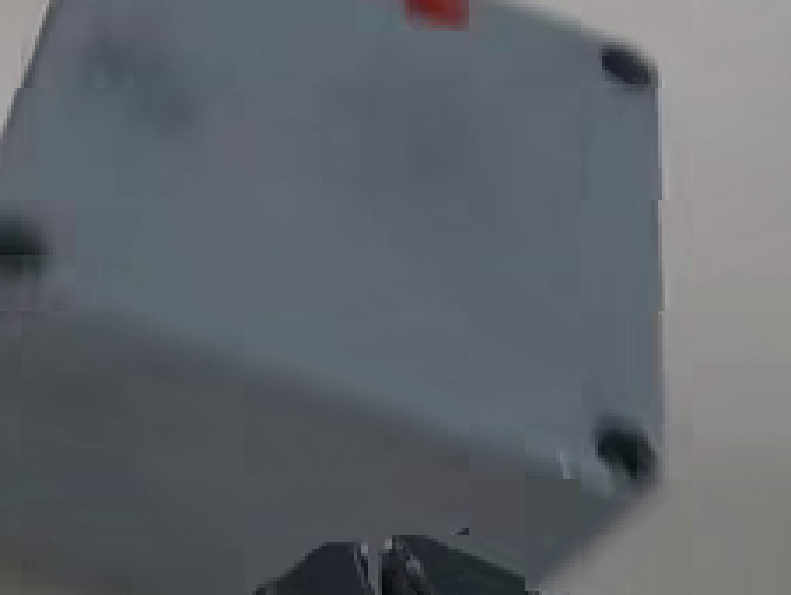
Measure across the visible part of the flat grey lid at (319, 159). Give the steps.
Real size ≈ 6.9 cm
Opposite edges: (32, 68), (656, 267)
Size in pixels = √((656 - 32)² + (267 - 68)²) = 655 px
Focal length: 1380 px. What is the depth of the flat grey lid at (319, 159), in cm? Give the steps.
Distance from the camera = focal length · real size / size in pixels = 1380 · 6.9 / 655 = 14.5 cm
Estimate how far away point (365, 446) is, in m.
0.131
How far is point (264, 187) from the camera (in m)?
0.136
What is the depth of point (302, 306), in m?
0.130
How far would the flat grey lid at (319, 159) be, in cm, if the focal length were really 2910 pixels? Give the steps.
Distance from the camera = focal length · real size / size in pixels = 2910 · 6.9 / 655 = 30.7 cm
